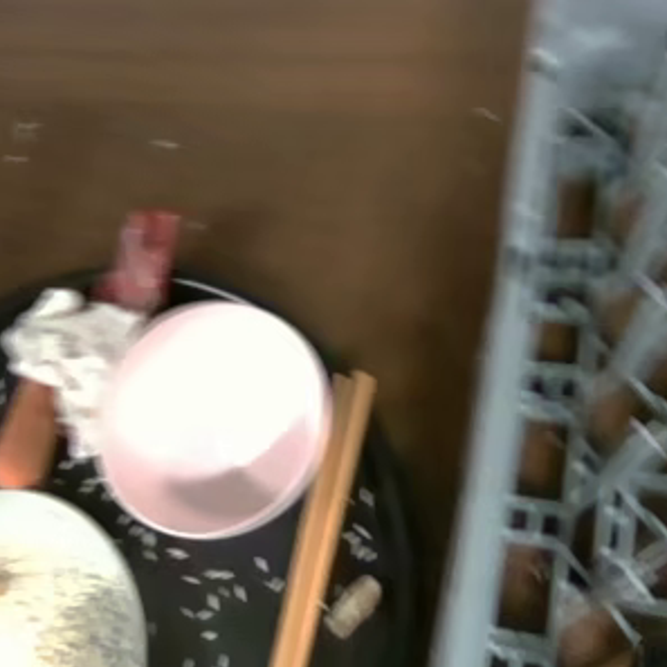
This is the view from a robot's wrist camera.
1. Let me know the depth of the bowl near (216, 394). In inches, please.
16.0 in.
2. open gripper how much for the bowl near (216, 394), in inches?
4.7 in.
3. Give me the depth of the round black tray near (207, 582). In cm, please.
38.4 cm.
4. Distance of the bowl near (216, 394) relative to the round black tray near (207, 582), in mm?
102 mm.
